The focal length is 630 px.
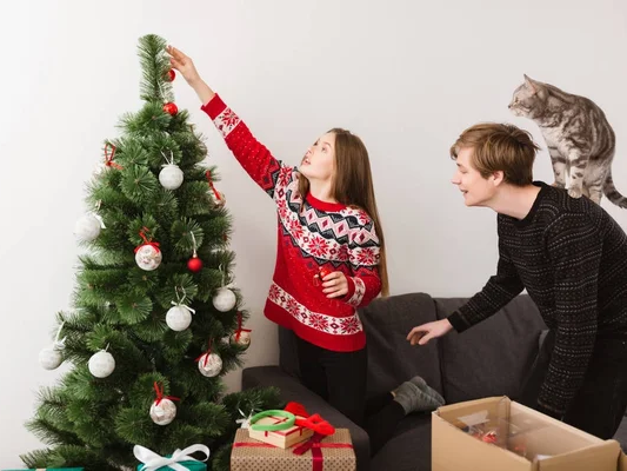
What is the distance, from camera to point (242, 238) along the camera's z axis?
2557 mm

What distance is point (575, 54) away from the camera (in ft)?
10.4

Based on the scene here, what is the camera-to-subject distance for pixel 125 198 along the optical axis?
67.9 inches

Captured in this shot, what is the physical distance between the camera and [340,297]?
1.97m

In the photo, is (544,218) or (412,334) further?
(412,334)

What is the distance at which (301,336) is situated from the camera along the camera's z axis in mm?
2181

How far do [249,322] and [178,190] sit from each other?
966 mm

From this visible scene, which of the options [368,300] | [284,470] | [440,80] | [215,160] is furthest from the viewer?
[440,80]

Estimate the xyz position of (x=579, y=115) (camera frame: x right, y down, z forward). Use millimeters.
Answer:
(1350, -607, 3161)

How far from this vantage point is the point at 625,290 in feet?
5.82

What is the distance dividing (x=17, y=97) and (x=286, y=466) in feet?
5.07

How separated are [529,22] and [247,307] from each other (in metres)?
1.94

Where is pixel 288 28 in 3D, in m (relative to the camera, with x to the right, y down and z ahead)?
(-0.10, -0.84, 2.56)

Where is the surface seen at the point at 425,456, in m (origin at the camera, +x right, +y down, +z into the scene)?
(0.38, 0.75, 2.13)

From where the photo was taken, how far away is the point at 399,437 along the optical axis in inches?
89.7

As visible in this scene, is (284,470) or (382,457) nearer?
(284,470)

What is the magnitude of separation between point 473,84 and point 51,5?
184 centimetres

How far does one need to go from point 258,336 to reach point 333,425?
807 millimetres

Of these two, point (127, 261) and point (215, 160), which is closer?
point (127, 261)

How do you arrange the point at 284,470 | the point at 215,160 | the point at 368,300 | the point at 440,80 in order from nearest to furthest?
1. the point at 284,470
2. the point at 368,300
3. the point at 215,160
4. the point at 440,80

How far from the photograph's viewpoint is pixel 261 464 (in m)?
1.53

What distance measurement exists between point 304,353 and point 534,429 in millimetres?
1039

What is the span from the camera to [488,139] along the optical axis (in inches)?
68.5
